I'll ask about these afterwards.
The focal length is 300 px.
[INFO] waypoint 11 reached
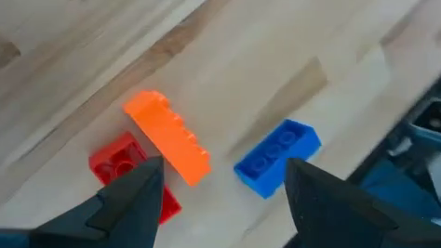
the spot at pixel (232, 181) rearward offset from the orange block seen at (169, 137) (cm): 6.8
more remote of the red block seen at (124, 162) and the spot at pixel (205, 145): spot at pixel (205, 145)
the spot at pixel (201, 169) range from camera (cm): 20.1
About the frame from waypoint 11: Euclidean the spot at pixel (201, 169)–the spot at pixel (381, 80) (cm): 21.9
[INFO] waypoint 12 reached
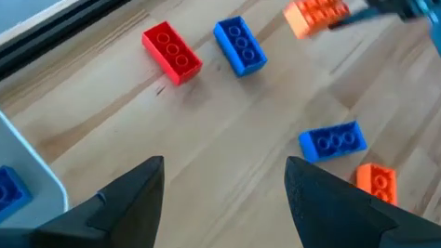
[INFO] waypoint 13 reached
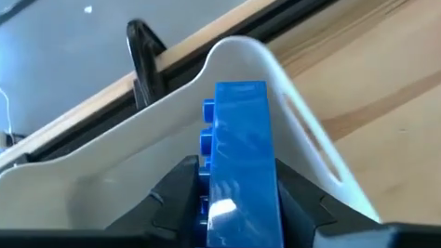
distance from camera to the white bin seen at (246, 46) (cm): 17.5
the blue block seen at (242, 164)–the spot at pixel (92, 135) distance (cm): 20.4
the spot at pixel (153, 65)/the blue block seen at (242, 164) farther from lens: spot at pixel (153, 65)
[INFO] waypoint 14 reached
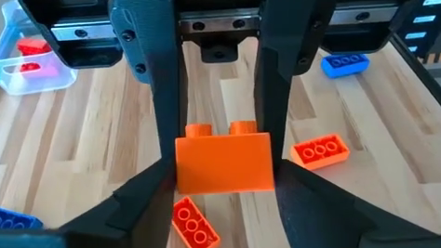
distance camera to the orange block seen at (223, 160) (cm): 10.6
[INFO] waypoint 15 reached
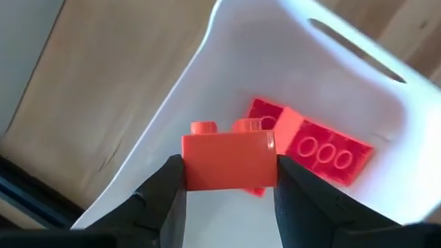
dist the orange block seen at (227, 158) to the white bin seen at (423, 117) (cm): 17.0
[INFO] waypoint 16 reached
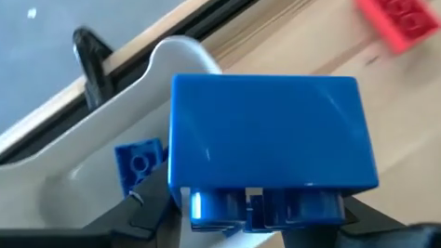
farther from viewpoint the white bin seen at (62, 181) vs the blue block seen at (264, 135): white bin
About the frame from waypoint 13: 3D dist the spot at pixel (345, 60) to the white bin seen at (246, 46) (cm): 9.9
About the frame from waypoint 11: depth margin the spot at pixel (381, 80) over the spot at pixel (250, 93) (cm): 6.7
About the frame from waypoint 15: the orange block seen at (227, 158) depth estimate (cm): 9.9
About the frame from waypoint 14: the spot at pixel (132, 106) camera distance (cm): 47.8
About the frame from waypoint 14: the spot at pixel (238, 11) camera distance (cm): 14.0
